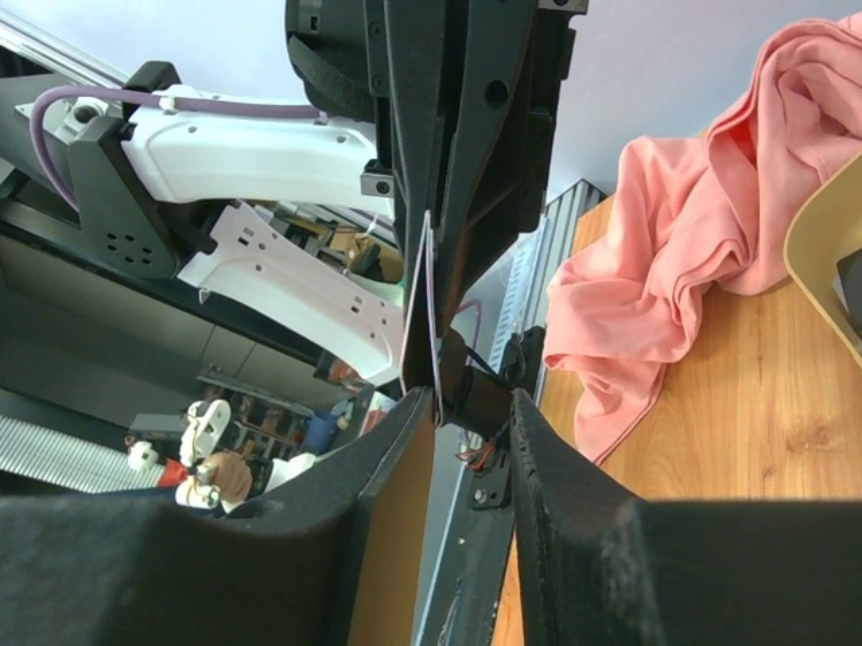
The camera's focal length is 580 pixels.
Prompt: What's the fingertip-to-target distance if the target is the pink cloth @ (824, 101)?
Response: 0.338 metres from the fingertips.

